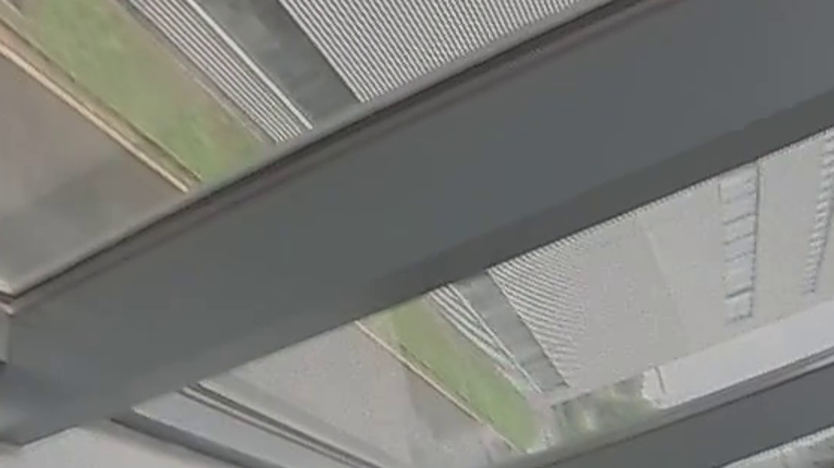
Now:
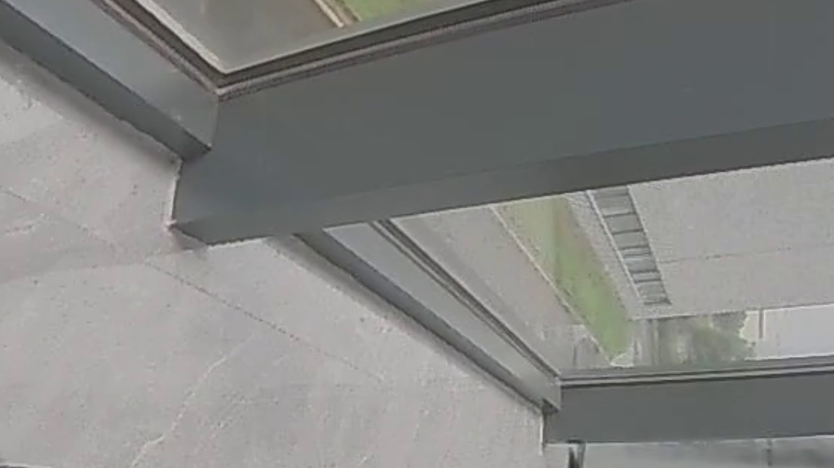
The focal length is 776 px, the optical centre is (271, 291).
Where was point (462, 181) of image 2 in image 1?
[212, 353]
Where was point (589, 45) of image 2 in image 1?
[298, 212]
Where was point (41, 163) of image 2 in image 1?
out of view
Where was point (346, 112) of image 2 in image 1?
[109, 311]
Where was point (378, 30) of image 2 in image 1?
[127, 233]
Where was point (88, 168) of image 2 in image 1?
out of view
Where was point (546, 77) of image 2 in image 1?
[266, 247]
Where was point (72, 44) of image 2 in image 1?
out of view
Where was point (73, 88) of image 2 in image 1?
out of view
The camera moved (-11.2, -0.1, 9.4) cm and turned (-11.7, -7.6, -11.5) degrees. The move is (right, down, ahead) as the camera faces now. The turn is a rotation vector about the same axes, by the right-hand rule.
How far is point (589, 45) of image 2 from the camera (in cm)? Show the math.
Match in image 1: (298, 212)
Lens distortion: too large to triangulate
Depth by eye ≈ 59.0 cm
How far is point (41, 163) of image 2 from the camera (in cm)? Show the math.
Match in image 1: out of view, so can't triangulate
Depth by eye ≈ 63.5 cm
